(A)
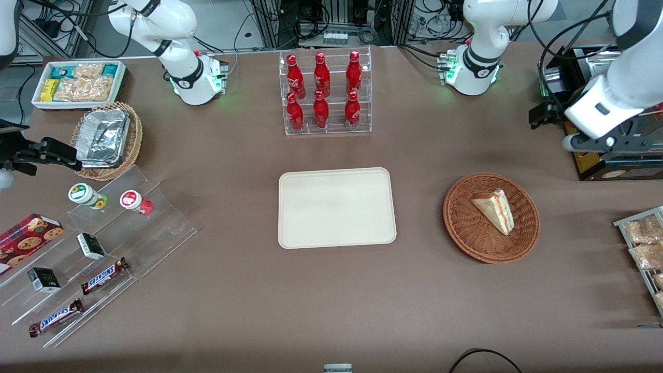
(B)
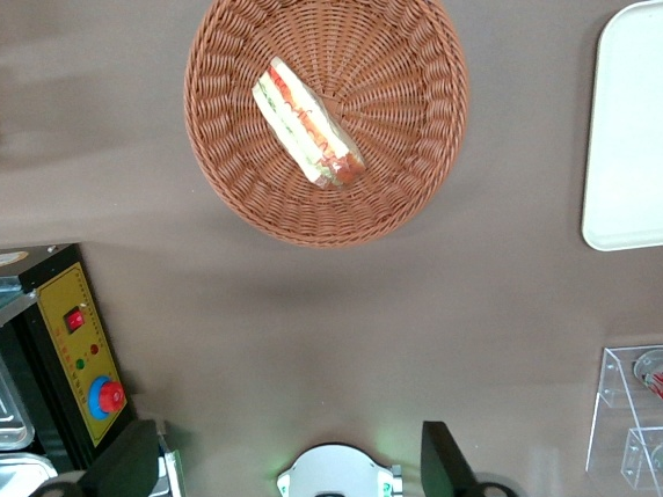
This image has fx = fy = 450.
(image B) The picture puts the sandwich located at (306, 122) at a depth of 43.0 cm.
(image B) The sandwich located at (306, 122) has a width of 5.4 cm.
